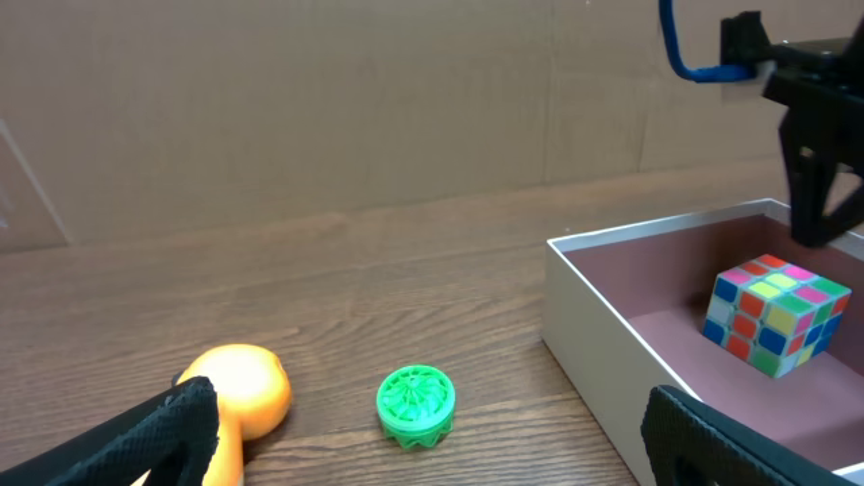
**Question:** Between the box located at column 631, row 274 and the green cap located at column 415, row 392, which sits farther from the robot's fingertips?
**Answer:** the box

**Question:** To sit in the horizontal centre of the image, should the cube located at column 778, row 305 move right or left?
**Answer:** left

**Question:** Which way, up or down in the image, would the green cap located at column 415, row 392 have to slide to end up at the cube located at column 778, row 305?
**Answer:** up

